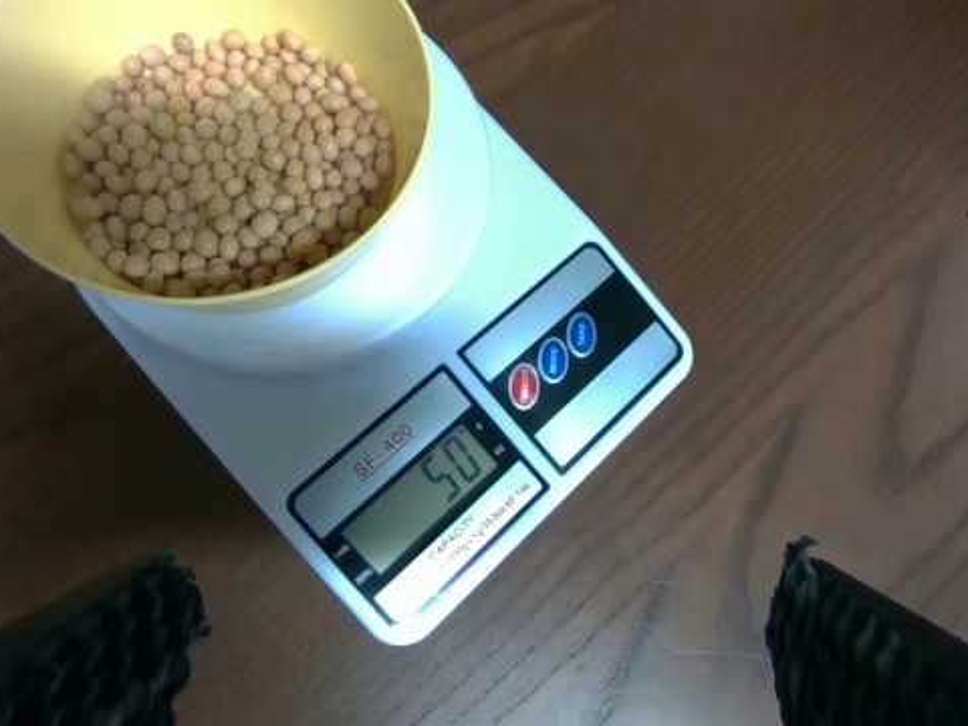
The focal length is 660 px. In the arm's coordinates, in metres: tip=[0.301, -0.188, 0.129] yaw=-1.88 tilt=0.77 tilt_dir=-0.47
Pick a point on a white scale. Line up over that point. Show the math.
White scale: at (412, 404)
Spot straight below the gripper: (430, 580)
Gap right in the picture: about -0.008 m
Gap up in the picture: about 0.055 m
Picture right, in the arm's axes = (cos(yaw), sin(yaw)) = (cos(-1.88), sin(-1.88)) = (-0.304, -0.953)
Picture up, in the arm's axes = (-sin(yaw), cos(yaw)) = (0.953, -0.304)
Move = gap right * picture right + gap up * picture up = -0.008 * (-0.304, -0.953) + 0.055 * (0.953, -0.304) = (0.055, -0.009) m
Target = tip + move = (0.301, -0.188) + (0.055, -0.009) = (0.356, -0.197) m
Distance to move = sqrt(0.055^2 + (-0.009)^2) = 0.056 m
Lined up before the move (within 0.02 m)? 0.056 >= 0.02, so no
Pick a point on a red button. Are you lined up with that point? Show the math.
Red button: at (523, 380)
Spot straight below the gripper: (430, 580)
Gap right in the picture: about 0.029 m
Gap up in the picture: about 0.066 m
Picture right, in the arm's axes = (cos(yaw), sin(yaw)) = (cos(-1.88), sin(-1.88)) = (-0.304, -0.953)
Picture up, in the arm's axes = (-sin(yaw), cos(yaw)) = (0.953, -0.304)
Move = gap right * picture right + gap up * picture up = 0.029 * (-0.304, -0.953) + 0.066 * (0.953, -0.304) = (0.054, -0.048) m
Target = tip + move = (0.301, -0.188) + (0.054, -0.048) = (0.355, -0.236) m
Distance to move = sqrt(0.054^2 + (-0.048)^2) = 0.072 m
Lined up (within 0.02 m)? 0.072 >= 0.02, so no
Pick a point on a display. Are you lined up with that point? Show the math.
Display: at (452, 470)
Spot straight below the gripper: (430, 580)
Gap right in the picture: about 0.006 m
Gap up in the picture: about 0.034 m
Picture right, in the arm's axes = (cos(yaw), sin(yaw)) = (cos(-1.88), sin(-1.88)) = (-0.304, -0.953)
Picture up, in the arm's axes = (-sin(yaw), cos(yaw)) = (0.953, -0.304)
Move = gap right * picture right + gap up * picture up = 0.006 * (-0.304, -0.953) + 0.034 * (0.953, -0.304) = (0.031, -0.016) m
Target = tip + move = (0.301, -0.188) + (0.031, -0.016) = (0.332, -0.204) m
Distance to move = sqrt(0.031^2 + (-0.016)^2) = 0.035 m
Lined up (within 0.02 m)? 0.035 >= 0.02, so no
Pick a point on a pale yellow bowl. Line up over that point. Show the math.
Pale yellow bowl: at (35, 47)
Spot straight below the gripper: (430, 580)
Gap right in the picture: about -0.113 m
Gap up in the picture: about 0.133 m
Picture right, in the arm's axes = (cos(yaw), sin(yaw)) = (cos(-1.88), sin(-1.88)) = (-0.304, -0.953)
Picture up, in the arm's axes = (-sin(yaw), cos(yaw)) = (0.953, -0.304)
Move = gap right * picture right + gap up * picture up = -0.113 * (-0.304, -0.953) + 0.133 * (0.953, -0.304) = (0.161, 0.067) m
Target = tip + move = (0.301, -0.188) + (0.161, 0.067) = (0.462, -0.121) m
Distance to move = sqrt(0.161^2 + 0.067^2) = 0.174 m
Lined up before the move (within 0.02 m)? 0.174 >= 0.02, so no
